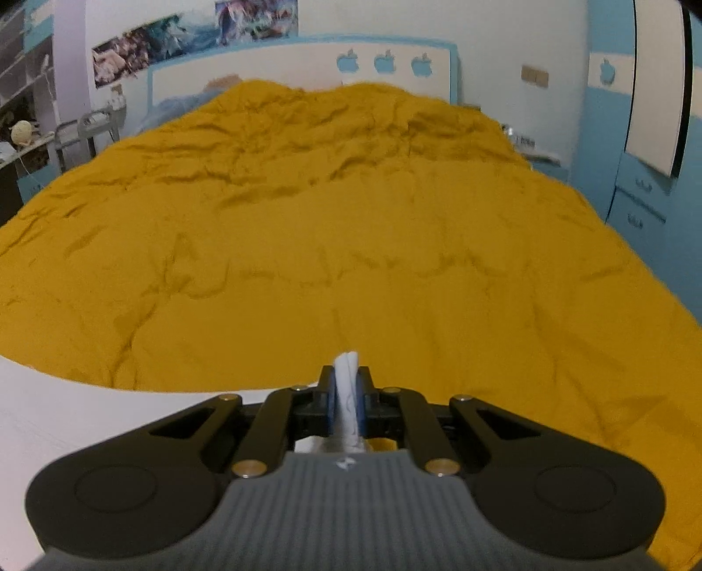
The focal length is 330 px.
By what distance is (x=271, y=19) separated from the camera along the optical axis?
112.1cm

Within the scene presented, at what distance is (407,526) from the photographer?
1.68 inches

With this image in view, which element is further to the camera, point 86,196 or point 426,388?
point 86,196

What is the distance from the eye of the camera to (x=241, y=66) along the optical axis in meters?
1.23

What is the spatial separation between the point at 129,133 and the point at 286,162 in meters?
1.49

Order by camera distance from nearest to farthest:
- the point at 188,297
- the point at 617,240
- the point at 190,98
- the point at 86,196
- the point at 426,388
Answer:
the point at 426,388 < the point at 188,297 < the point at 617,240 < the point at 86,196 < the point at 190,98

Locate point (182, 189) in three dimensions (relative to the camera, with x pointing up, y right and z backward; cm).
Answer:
(22.3, -34.4, -59.9)

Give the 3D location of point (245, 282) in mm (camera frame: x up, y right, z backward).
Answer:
(13, -95, -297)

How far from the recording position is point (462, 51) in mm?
1189

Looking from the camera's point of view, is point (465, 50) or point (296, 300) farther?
point (465, 50)

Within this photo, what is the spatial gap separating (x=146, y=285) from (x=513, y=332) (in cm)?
35.3

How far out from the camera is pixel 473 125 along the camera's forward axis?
0.99 m

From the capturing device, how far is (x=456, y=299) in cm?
26.5

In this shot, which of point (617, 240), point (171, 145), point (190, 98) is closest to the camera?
point (617, 240)

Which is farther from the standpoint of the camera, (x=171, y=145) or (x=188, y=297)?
(x=171, y=145)

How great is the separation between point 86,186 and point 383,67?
1.29 m

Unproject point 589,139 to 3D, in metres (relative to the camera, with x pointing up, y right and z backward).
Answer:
(0.850, 1.314, -1.274)

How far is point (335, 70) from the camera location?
49.07 inches

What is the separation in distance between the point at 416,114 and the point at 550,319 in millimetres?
878

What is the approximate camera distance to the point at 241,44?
118.5 centimetres

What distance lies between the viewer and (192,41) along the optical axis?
114.7cm

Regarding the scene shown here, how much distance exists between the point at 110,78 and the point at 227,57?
790mm

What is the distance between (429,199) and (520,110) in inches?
55.99
